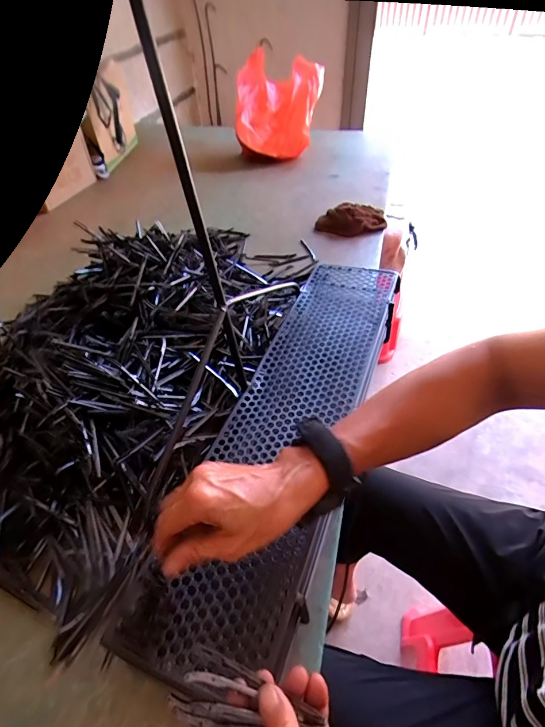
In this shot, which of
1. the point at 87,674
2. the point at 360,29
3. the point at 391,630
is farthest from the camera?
the point at 360,29

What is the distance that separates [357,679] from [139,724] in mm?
224

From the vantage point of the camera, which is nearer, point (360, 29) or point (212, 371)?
point (212, 371)

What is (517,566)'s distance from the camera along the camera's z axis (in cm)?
44.6

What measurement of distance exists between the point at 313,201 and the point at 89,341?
654 millimetres

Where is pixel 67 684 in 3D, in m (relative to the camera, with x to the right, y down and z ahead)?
(-0.197, 0.308, 0.378)

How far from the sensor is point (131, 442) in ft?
1.584

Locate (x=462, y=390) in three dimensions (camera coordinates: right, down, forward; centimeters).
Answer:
(15.2, 2.2, 31.5)

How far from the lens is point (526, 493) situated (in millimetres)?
1030

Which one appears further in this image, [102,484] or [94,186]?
[94,186]

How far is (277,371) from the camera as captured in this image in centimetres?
52.5

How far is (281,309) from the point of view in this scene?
2.370 feet

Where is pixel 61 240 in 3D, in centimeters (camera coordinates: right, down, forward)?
(-46.0, -26.7, 85.8)

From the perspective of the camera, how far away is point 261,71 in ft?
3.513

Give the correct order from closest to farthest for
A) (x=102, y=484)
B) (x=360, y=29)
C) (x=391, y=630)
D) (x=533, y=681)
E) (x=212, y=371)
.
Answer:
(x=533, y=681), (x=102, y=484), (x=212, y=371), (x=391, y=630), (x=360, y=29)

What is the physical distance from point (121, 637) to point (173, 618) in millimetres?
42

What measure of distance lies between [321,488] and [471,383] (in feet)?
0.477

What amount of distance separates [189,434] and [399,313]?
0.969 meters

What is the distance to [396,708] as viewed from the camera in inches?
15.63

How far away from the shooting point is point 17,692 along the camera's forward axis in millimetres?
382

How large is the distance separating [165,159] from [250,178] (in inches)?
14.18

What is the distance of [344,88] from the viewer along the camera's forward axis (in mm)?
1460

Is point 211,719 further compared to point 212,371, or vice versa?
point 212,371
